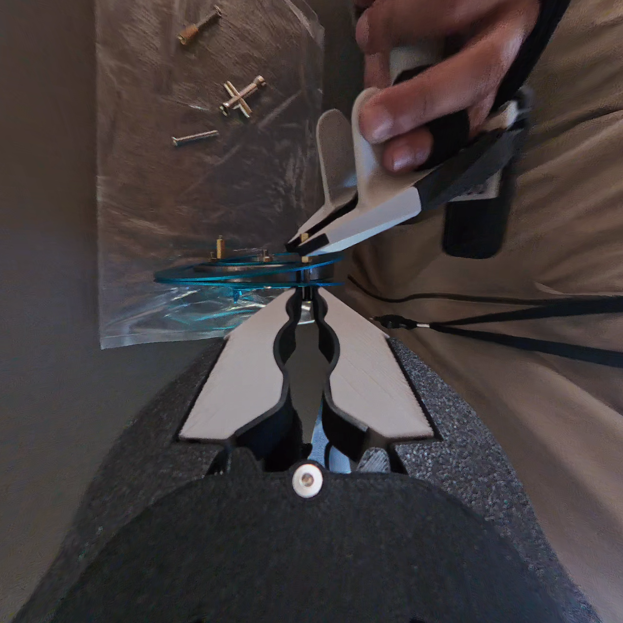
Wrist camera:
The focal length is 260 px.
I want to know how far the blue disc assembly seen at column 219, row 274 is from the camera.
15.1 centimeters.
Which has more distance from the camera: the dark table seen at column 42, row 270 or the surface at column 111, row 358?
The surface at column 111, row 358.
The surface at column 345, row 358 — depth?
8.6 centimeters.
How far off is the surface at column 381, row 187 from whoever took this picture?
13.2 centimeters.
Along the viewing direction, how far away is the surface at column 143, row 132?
18.1 centimeters.
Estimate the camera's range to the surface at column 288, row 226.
25.6 centimeters.
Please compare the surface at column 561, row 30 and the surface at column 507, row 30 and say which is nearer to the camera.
The surface at column 507, row 30.
